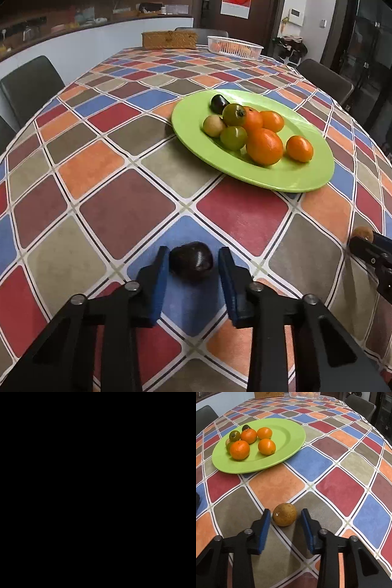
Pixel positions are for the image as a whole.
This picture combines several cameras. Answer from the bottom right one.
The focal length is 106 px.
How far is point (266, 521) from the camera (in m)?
0.098
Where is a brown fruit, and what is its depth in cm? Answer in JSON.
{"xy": [284, 514], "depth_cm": 10.8}
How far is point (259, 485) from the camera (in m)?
0.160
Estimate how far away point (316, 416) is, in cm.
32.1
